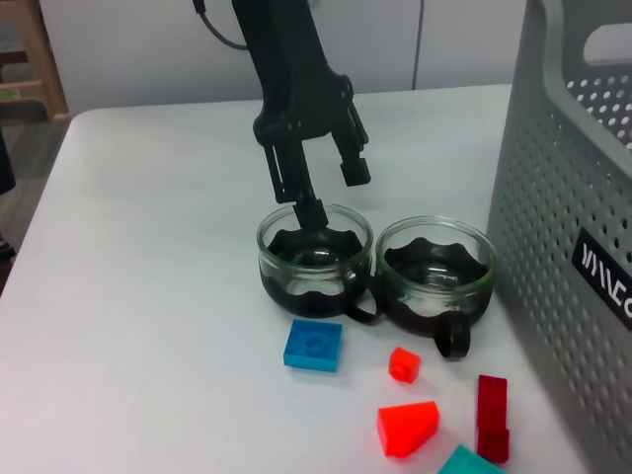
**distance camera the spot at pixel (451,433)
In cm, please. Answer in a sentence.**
The distance between the lens and the spot at pixel (451,433) is 32.5cm.

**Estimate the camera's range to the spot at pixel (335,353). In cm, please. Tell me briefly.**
The scene depth at the spot at pixel (335,353) is 35.5cm.

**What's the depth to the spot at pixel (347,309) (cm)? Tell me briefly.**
The depth of the spot at pixel (347,309) is 38.8cm.

